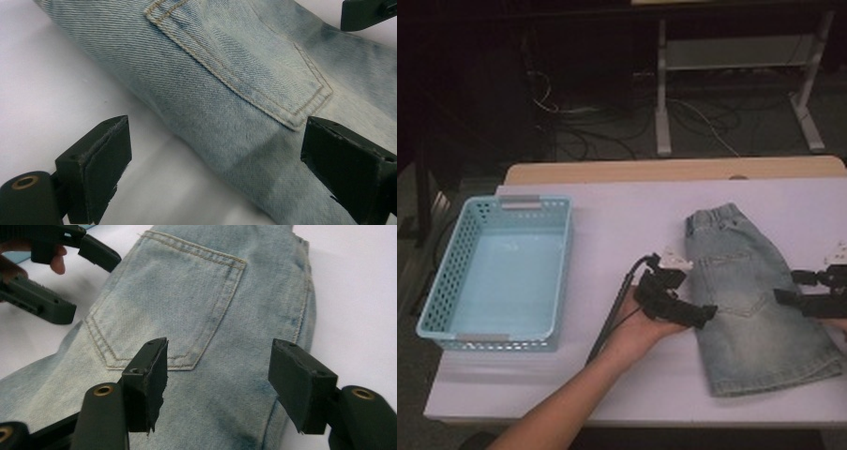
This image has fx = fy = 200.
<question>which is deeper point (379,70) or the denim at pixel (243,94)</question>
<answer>Point (379,70).</answer>
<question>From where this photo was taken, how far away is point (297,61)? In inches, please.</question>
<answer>6.1 inches.</answer>
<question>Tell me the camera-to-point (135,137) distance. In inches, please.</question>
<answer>5.0 inches.</answer>
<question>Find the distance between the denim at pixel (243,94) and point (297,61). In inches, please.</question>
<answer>2.8 inches.</answer>
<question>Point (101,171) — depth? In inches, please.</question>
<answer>2.7 inches.</answer>
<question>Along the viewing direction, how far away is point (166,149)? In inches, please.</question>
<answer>5.0 inches.</answer>
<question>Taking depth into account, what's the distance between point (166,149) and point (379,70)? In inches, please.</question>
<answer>7.7 inches.</answer>
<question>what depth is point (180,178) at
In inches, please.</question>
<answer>4.8 inches.</answer>
